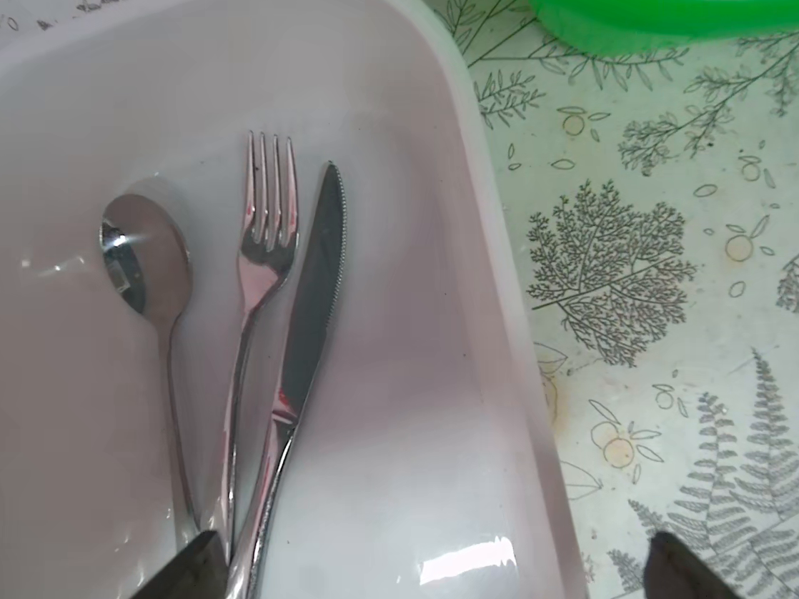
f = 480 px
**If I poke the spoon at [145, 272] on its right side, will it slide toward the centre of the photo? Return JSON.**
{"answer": "no"}

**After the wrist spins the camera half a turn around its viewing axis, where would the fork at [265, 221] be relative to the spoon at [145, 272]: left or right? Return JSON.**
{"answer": "left"}

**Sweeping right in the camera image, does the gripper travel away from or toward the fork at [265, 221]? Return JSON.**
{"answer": "away from"}

